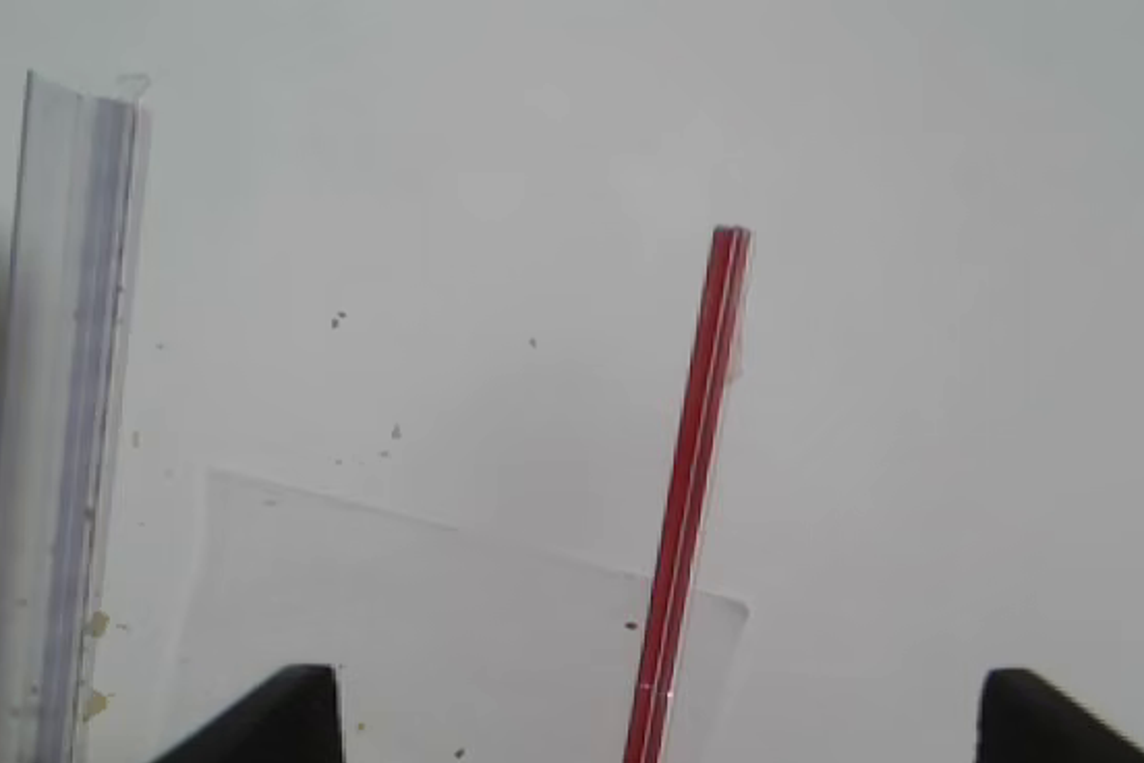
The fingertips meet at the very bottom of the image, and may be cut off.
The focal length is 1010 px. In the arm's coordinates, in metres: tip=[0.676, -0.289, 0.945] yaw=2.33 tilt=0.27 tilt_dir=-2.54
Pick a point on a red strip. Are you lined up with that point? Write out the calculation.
Red strip: at (676, 602)
Spot straight below the gripper: (631, 510)
Offset right in the image ≈ 0.013 m
Offset up in the image ≈ -0.028 m
Image right, in the arm's axes = (cos(yaw), sin(yaw)) = (cos(2.33), sin(2.33)) = (-0.688, 0.725)
Image up, in the arm's axes = (-sin(yaw), cos(yaw)) = (-0.725, -0.688)
Move = offset right * image right + offset up * image up = 0.013 * (-0.688, 0.725) + (-0.028) * (-0.725, -0.688) = (0.011, 0.029) m
Target = tip + move = (0.676, -0.289) + (0.011, 0.029) = (0.687, -0.260) m
Distance to move = sqrt(0.011^2 + 0.029^2) = 0.031 m
Lined up (within 0.02 m)? 0.031 >= 0.02, so no
